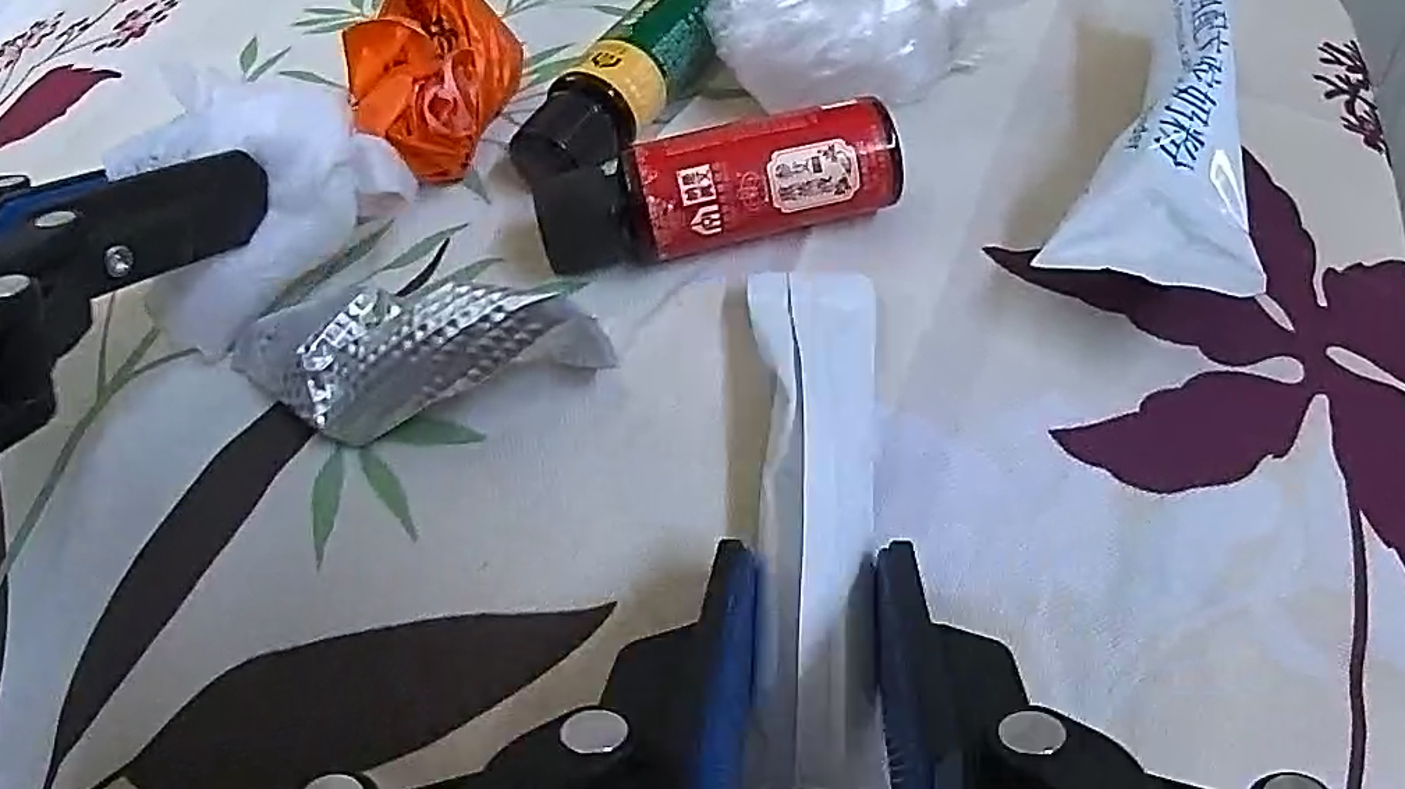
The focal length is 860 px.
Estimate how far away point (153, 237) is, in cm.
10.4
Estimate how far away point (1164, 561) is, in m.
0.129
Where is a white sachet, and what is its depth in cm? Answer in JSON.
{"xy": [816, 422], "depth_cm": 13.5}
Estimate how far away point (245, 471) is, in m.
0.134
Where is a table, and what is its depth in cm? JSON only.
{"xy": [259, 644], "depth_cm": 11.4}
